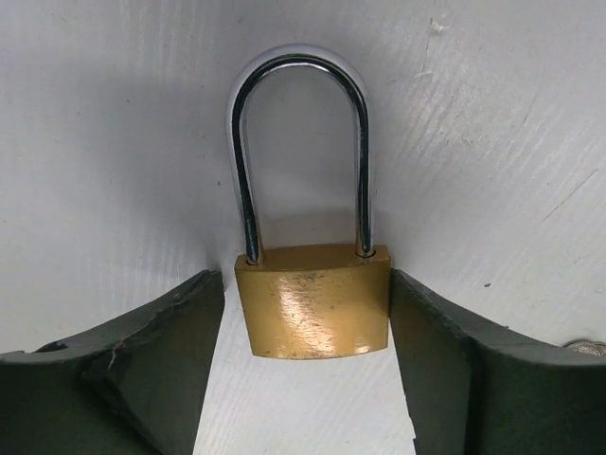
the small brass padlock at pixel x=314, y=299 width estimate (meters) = 0.045
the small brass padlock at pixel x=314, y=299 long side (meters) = 0.111
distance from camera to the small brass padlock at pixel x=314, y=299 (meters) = 0.135
